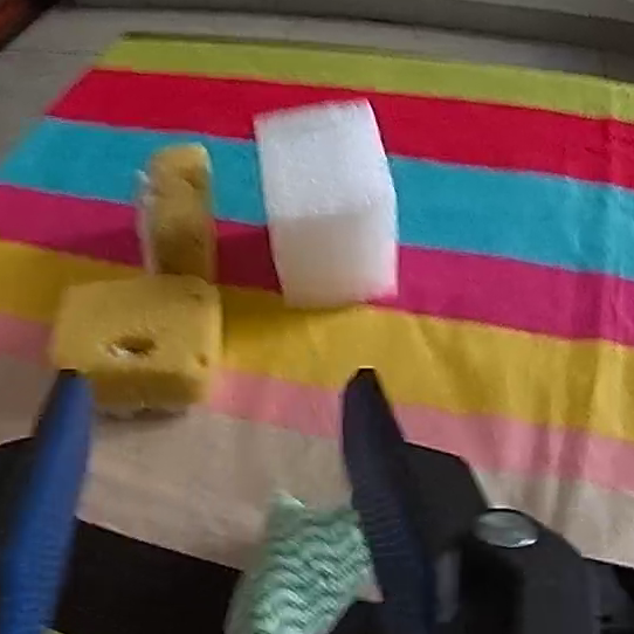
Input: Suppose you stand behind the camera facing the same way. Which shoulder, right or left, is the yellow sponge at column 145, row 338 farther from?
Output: right
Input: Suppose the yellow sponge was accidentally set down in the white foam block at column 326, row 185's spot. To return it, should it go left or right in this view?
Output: left
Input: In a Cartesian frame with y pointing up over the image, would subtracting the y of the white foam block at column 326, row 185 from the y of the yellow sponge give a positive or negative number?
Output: negative
